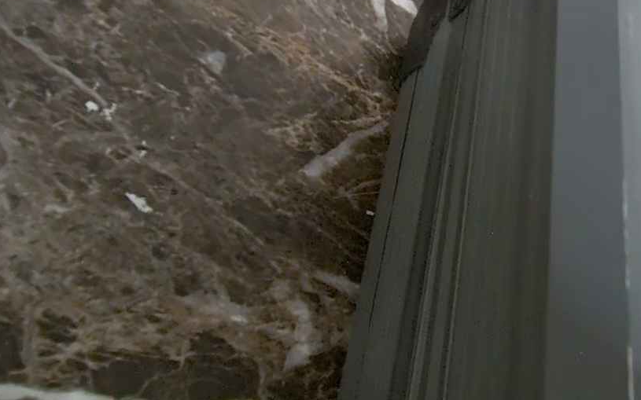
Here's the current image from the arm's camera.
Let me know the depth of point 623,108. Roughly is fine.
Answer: Depth: 106 mm.
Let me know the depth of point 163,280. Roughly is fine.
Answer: 163 mm.
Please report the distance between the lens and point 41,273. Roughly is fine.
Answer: Looks like 153 mm.
